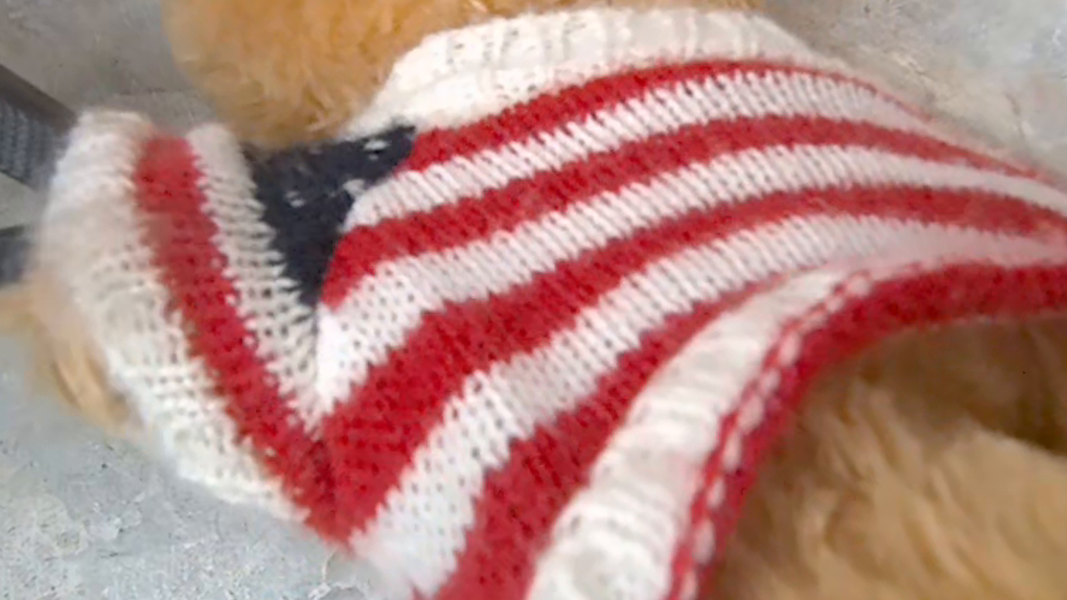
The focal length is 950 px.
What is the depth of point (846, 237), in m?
0.12
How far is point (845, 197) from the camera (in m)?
0.12
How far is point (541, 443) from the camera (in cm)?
10.0
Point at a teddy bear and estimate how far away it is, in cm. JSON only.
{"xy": [657, 259], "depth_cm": 11.4}
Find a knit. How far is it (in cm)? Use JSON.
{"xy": [477, 330], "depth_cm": 10.9}
